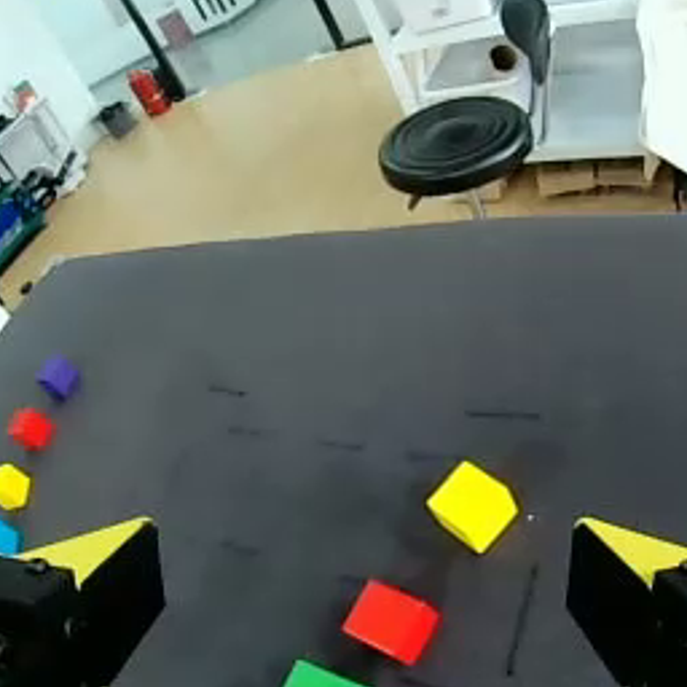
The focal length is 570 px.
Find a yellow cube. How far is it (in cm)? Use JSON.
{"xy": [473, 500], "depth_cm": 26.4}
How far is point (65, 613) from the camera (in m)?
0.065
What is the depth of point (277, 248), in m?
0.549
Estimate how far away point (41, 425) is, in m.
0.490
